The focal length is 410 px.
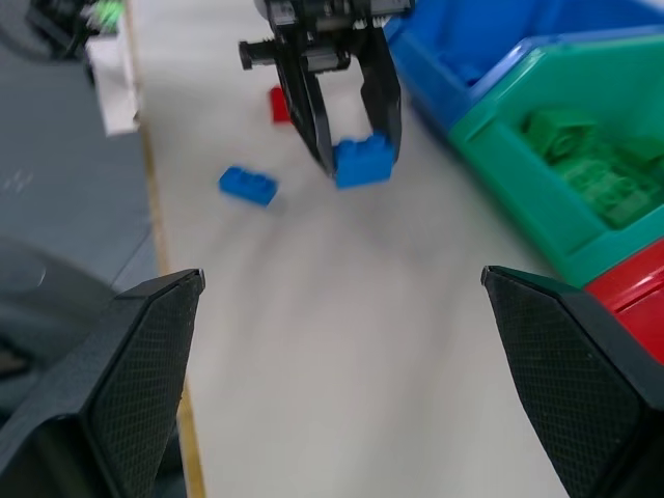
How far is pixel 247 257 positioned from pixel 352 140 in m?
0.083

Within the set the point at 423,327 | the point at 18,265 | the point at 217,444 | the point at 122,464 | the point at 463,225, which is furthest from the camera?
the point at 18,265

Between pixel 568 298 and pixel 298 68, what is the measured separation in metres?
0.180

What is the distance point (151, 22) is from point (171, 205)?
253mm

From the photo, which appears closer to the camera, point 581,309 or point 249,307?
point 581,309

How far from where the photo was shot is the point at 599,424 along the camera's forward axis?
0.063m

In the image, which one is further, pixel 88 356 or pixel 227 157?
pixel 227 157

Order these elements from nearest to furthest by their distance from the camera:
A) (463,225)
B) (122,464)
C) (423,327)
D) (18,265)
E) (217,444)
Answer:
(122,464) → (217,444) → (423,327) → (463,225) → (18,265)

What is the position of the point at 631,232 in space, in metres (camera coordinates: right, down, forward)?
(0.137, -0.006, 0.183)

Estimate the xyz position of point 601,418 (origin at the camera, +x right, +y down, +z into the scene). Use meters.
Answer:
(0.042, 0.026, 0.062)

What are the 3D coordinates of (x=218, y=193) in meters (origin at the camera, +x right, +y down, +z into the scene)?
(-0.066, -0.033, 0.252)

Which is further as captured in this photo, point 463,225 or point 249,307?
point 463,225

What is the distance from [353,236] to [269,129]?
112 millimetres

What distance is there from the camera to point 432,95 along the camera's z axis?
0.270 meters

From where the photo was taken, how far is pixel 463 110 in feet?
0.823

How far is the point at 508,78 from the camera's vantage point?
23.7 centimetres

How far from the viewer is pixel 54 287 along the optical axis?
35.4 cm

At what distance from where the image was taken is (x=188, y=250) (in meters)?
0.223

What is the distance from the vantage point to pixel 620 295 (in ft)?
0.596

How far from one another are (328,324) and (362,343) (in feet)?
0.062

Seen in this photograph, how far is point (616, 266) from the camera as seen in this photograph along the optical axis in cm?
18.4

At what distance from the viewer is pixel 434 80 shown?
0.271 m

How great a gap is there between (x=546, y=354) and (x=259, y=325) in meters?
0.142
